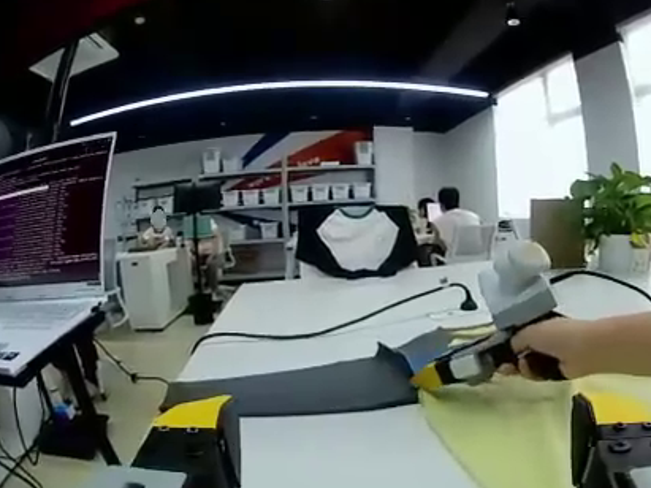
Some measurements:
Say the depth of the garment near (540, 431). Say it as you would aloud.

twenty-two centimetres

Say the depth of the point at (518, 173). Say it as you would aloud.

three hundred sixty-five centimetres

Say the depth of the potted plant near (620, 213). Say it as you would aloud.

seventy-three centimetres

Say the depth of the point at (640, 27). Say it as you would aloud.

one hundred thirty-eight centimetres

Say the depth of the point at (496, 369). Say it as you would aloud.

twenty-eight centimetres

Say the depth of the point at (456, 203). Say it as you would aloud.

three hundred ten centimetres

Depth ordering question: the point at (270, 184) in front of the point at (385, 97) relative to the camera? (Y/N)

N

